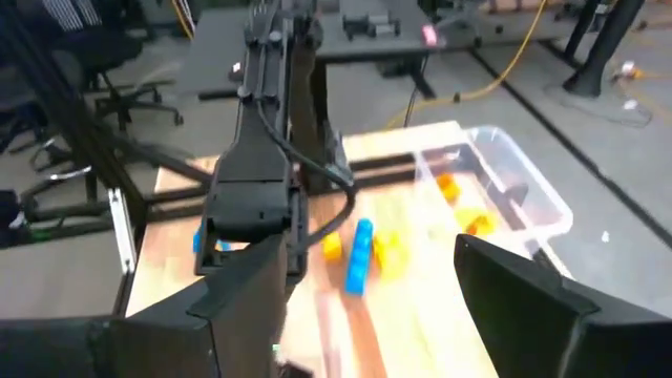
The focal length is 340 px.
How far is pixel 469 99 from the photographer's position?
2.674 metres

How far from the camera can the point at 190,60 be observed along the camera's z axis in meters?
1.118

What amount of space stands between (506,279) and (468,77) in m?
3.171

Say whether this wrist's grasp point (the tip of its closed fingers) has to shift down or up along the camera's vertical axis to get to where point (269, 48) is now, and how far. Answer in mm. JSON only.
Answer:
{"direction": "up", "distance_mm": 158}

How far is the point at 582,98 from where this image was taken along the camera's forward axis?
267.0cm

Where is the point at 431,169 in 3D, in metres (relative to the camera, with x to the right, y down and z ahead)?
(0.195, -0.044, 0.749)

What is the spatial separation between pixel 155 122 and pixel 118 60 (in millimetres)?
489

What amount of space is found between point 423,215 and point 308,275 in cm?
24.9

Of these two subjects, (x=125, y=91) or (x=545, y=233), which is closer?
(x=545, y=233)

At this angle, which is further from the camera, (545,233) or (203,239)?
(545,233)

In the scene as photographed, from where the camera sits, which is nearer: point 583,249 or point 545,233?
point 545,233

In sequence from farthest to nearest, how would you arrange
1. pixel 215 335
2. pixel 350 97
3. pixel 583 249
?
pixel 350 97 → pixel 583 249 → pixel 215 335

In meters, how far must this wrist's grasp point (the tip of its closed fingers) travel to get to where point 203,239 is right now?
0.196

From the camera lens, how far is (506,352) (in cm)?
7.9

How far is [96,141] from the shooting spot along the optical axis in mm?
546

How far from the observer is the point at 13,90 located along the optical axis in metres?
1.528

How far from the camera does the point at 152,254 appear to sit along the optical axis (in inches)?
25.85

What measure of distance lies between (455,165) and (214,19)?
117.0cm

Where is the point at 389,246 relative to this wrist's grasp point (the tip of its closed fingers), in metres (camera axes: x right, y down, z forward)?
(0.076, 0.086, 0.523)

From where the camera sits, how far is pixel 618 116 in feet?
8.229

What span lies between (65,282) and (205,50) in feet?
2.694

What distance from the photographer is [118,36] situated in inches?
89.46

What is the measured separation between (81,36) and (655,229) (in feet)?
11.996

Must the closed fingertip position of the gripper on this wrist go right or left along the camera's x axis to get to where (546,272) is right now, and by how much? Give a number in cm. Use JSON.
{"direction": "right", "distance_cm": 3.6}

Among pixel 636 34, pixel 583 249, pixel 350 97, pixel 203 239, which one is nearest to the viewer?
pixel 203 239

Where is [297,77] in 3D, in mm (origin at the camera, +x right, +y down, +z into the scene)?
(-56, -143, 434)

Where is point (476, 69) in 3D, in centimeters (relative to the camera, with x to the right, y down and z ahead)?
(118.2, -105.4, 299.5)
